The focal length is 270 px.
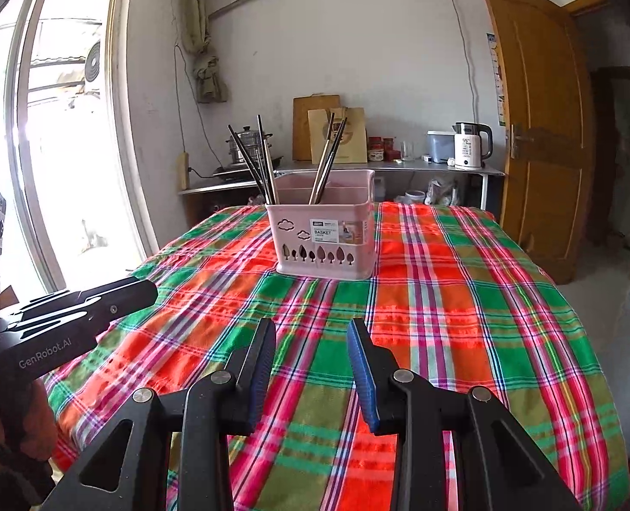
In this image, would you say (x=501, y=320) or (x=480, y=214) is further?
(x=480, y=214)

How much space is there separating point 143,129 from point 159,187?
36.7cm

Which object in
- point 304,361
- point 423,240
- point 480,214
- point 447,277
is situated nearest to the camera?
point 304,361

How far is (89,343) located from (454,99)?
6.179 feet

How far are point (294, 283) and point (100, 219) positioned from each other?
3511 millimetres

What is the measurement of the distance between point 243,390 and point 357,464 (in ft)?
0.461

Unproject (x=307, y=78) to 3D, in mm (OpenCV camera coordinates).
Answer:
(-46, -1172, 1463)

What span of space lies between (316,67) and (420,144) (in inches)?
33.06

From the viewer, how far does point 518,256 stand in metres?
0.363

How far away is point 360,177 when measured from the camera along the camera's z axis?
0.395 metres

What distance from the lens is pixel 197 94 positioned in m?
1.469

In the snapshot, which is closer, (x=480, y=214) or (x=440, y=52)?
(x=480, y=214)

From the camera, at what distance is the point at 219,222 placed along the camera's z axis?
0.679 meters

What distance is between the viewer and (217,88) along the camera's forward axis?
1525 mm

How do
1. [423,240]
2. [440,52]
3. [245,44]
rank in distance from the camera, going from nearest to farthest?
[423,240] → [440,52] → [245,44]

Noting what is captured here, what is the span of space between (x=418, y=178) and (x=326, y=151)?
55.48 inches

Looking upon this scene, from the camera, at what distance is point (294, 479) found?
137mm

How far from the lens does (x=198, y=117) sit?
4.912ft

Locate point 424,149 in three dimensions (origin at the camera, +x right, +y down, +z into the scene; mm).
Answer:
(702, -678, 1499)

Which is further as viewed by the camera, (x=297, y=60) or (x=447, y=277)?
(x=297, y=60)

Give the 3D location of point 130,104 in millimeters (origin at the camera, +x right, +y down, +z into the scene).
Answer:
(-988, -826, 991)

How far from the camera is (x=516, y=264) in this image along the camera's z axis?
0.341 m

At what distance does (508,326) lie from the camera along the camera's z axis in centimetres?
23.8
